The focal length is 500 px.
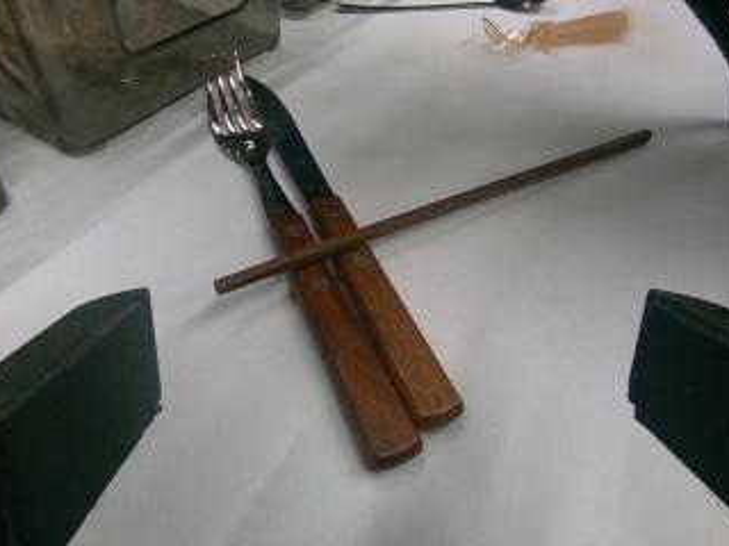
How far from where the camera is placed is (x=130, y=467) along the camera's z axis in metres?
0.129

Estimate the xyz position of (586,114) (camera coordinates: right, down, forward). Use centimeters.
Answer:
(12.8, -9.2, 28.9)

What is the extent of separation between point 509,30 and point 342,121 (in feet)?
0.596

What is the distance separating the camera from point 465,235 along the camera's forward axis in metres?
0.206

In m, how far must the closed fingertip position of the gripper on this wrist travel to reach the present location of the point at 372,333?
0.045

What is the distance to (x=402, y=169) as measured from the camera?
230mm

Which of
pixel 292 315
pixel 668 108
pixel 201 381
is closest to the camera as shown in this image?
pixel 201 381

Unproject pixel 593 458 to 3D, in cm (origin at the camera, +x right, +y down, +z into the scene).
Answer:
(6.8, 5.6, 14.9)

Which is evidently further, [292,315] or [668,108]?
[668,108]

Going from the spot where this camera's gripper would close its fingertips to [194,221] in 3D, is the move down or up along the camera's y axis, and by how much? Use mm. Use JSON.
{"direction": "up", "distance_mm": 27}

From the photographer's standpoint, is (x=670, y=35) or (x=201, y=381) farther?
(x=670, y=35)

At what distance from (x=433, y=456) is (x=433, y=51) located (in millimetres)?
262

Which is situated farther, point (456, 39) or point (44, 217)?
point (456, 39)

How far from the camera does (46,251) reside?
17.1 cm

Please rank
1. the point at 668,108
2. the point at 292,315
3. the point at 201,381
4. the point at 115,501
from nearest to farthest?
1. the point at 115,501
2. the point at 201,381
3. the point at 292,315
4. the point at 668,108

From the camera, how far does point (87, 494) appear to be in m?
0.069

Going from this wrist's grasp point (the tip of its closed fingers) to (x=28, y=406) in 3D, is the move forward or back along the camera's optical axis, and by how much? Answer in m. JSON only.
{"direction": "back", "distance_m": 0.057}

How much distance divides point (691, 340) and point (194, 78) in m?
0.237

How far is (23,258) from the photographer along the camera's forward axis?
0.550 ft

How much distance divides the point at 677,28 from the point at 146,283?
0.447m

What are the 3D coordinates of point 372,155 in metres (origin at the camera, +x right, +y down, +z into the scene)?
(0.004, -0.055, 0.234)

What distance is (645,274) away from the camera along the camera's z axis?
20.6 cm

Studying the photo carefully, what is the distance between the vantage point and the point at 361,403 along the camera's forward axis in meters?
0.139

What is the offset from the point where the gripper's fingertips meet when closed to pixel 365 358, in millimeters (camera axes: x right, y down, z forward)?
(-6, 18, 35)

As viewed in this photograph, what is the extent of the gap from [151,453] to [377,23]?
30.4cm

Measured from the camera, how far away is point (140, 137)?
0.219 m

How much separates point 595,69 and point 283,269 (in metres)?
0.279
